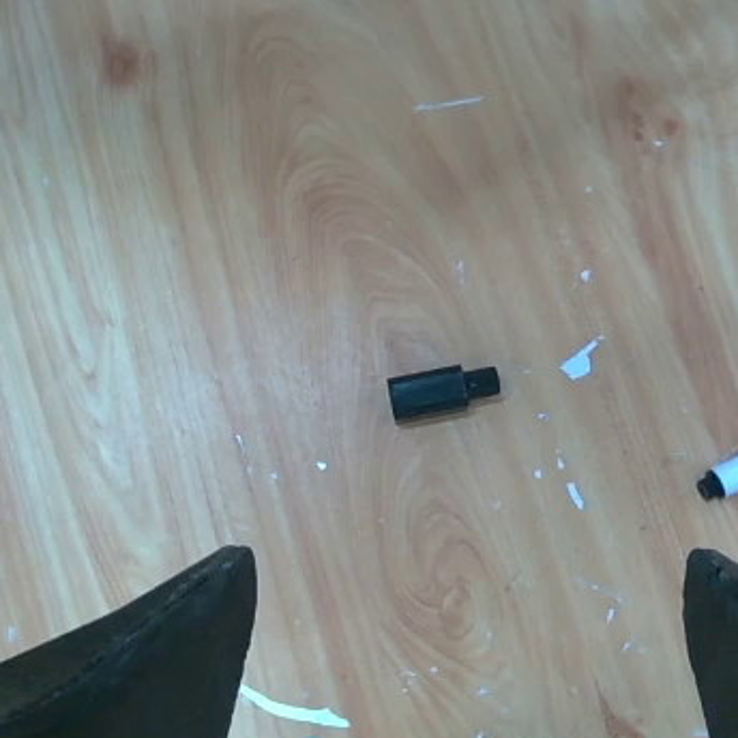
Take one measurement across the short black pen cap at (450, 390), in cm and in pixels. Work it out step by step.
Real size ≈ 3.4 cm
Edges: (389, 403), (498, 381)
Apparent size = √((498 - 389)² + (403 - 381)²) = 111 px
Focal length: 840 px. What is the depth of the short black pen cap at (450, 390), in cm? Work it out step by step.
Distance = focal length · real size / apparent size = 840 · 3.4 / 111 = 25.7 cm
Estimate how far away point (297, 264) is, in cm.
26.1
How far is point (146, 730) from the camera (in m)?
0.100
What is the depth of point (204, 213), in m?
0.260
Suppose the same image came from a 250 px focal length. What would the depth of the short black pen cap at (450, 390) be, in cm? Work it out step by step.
Distance = focal length · real size / apparent size = 250 · 3.4 / 111 = 7.7 cm
